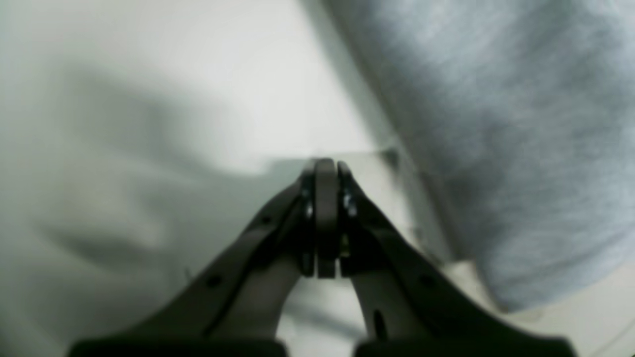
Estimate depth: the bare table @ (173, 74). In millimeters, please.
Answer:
I'd say 111 mm.
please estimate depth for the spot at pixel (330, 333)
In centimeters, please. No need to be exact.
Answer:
15 cm, roughly.
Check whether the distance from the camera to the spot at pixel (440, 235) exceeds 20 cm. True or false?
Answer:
False
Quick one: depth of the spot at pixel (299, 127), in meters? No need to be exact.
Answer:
Roughly 0.11 m from the viewpoint.
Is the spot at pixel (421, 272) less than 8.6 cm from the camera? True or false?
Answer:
True
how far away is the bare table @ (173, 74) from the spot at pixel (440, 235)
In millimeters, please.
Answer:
Just about 130 mm.
